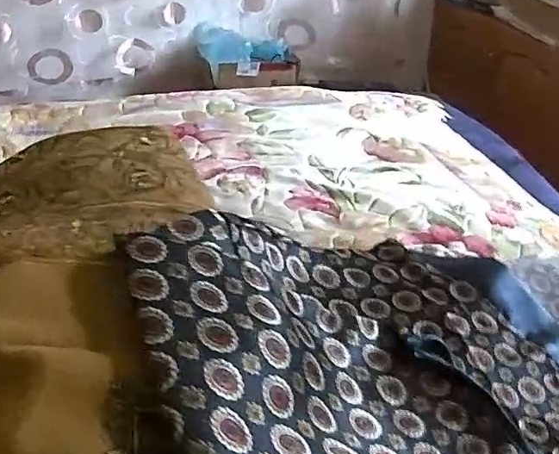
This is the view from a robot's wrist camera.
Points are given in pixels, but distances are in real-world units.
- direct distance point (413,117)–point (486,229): 533 mm
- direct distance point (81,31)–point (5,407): 1855 mm
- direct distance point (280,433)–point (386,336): 107 mm
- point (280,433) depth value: 161 mm
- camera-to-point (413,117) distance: 1372 mm
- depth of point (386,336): 253 mm
